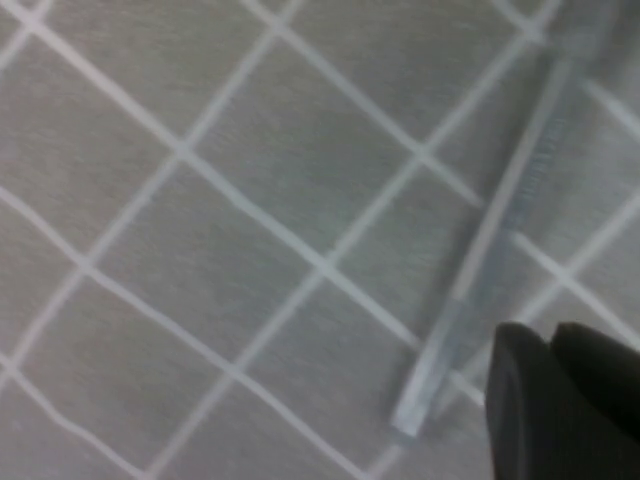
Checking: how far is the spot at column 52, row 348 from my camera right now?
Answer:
7.2 in
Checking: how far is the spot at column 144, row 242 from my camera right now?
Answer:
6.8 in
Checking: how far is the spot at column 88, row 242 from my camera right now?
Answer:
6.9 in
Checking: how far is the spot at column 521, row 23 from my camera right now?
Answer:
6.1 in
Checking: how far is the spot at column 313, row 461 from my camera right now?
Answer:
7.2 in
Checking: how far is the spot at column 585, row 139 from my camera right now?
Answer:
6.3 in
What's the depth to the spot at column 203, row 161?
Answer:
6.6 in
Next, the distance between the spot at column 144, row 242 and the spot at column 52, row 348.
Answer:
1.7 in
